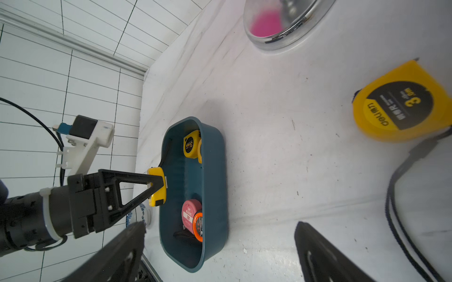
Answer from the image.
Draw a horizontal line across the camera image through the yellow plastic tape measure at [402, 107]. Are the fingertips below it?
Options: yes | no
yes
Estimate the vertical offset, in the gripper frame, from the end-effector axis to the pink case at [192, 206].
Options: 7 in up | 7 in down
7 in down
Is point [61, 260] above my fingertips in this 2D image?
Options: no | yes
no
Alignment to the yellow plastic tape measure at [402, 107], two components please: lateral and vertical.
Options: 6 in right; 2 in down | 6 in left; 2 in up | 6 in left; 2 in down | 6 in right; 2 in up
6 in right; 2 in up
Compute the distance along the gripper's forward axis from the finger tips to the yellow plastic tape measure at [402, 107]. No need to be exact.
3 in.
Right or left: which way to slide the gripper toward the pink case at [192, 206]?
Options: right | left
left
